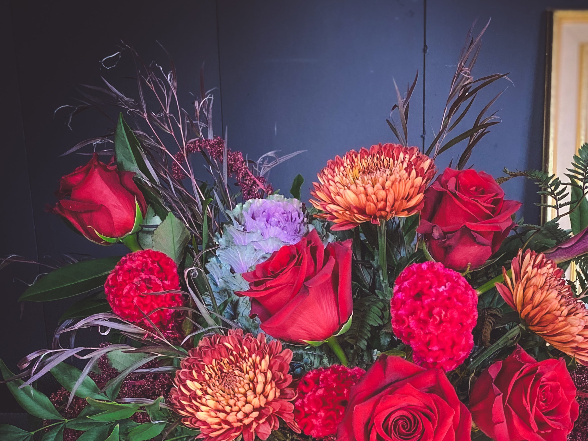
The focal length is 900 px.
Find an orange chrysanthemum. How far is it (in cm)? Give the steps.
Position in the image: (234, 389)
Edges: (172, 405), (288, 372)
Size in pixels = sqrt((288 - 172)^2 + (405 - 372)^2) = 121 px
Physical size: about 9.7 cm
Distance = focal length * physical size / size in pixels = 900 * 9.7 / 121 = 72.1 cm
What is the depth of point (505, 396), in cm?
71.7
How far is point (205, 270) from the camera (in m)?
0.896
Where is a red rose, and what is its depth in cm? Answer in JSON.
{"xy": [403, 431], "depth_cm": 69.0}
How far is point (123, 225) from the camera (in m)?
0.875
